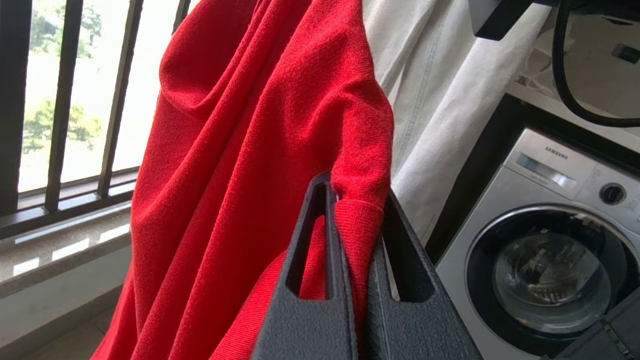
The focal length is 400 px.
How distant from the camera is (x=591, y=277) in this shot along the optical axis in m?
1.14

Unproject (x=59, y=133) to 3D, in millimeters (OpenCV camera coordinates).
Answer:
(-510, -90, 774)

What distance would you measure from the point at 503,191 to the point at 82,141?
3.626 feet

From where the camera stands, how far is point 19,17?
64.2 centimetres

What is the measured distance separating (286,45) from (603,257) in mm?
1249

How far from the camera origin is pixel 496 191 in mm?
1179

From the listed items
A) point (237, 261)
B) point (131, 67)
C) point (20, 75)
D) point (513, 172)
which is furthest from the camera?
point (513, 172)

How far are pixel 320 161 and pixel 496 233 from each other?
116.2 centimetres

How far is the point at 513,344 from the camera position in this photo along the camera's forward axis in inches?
48.48

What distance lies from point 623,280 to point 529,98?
1.839 feet

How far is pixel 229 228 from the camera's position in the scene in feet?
0.50

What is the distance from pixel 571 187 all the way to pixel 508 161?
0.18 metres

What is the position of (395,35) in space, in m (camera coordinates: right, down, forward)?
(0.125, -0.240, 0.680)

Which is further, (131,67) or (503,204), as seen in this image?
(503,204)

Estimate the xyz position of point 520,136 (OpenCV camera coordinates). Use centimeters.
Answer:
(56.0, -12.0, 112.9)

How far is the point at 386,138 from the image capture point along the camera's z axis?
136mm

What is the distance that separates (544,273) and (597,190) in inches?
11.69

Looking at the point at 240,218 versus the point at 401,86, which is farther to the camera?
the point at 401,86

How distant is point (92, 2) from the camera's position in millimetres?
760

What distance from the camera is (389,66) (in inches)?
26.98

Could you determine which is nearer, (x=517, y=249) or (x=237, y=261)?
(x=237, y=261)

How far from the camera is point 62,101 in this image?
29.74 inches

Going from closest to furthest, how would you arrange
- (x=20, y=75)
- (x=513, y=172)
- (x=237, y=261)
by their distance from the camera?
(x=237, y=261), (x=20, y=75), (x=513, y=172)
